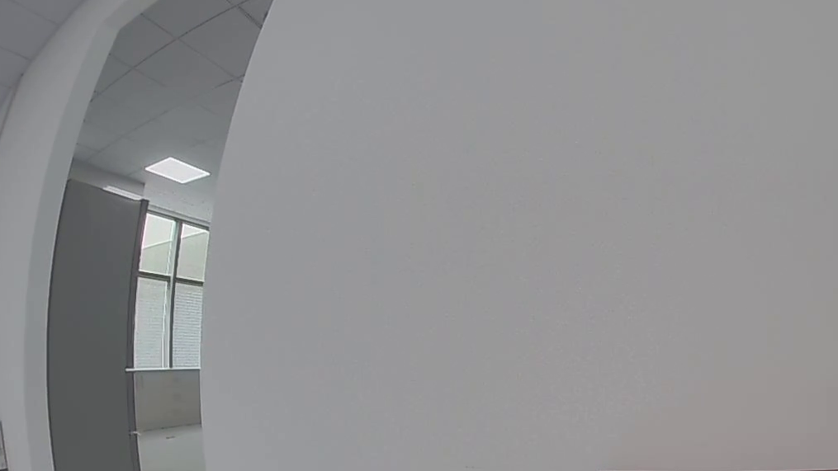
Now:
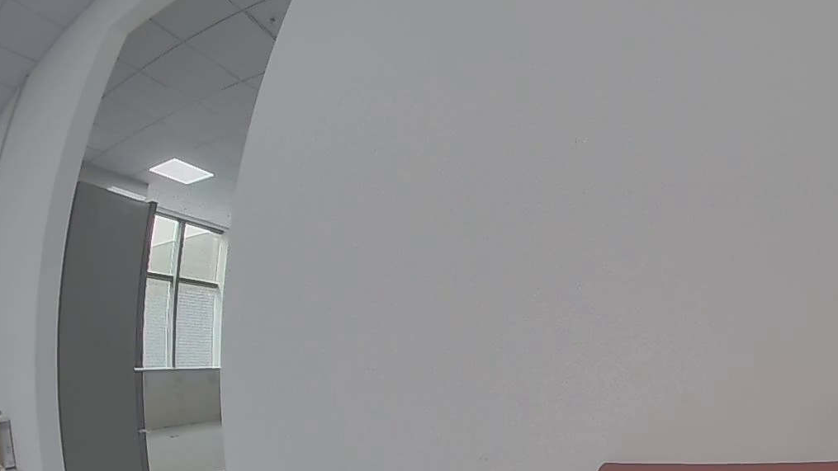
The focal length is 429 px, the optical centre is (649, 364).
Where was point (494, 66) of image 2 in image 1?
[485, 50]
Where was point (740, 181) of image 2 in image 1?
[746, 169]
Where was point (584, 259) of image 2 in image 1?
[579, 252]
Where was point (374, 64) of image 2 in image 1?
[361, 51]
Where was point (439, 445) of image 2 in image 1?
[424, 452]
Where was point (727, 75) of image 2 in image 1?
[731, 58]
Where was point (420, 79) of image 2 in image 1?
[408, 65]
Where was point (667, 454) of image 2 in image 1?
[668, 461]
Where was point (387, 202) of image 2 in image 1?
[371, 193]
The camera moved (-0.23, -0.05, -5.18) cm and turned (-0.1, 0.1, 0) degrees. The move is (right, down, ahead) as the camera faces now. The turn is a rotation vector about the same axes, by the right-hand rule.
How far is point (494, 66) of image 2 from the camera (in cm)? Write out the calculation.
Match in image 1: (485, 50)
Lens distortion: too large to triangulate
Depth ≈ 67.3 cm
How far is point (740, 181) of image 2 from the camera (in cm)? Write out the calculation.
Match in image 1: (746, 169)
Lens distortion: too large to triangulate
Depth ≈ 69.5 cm
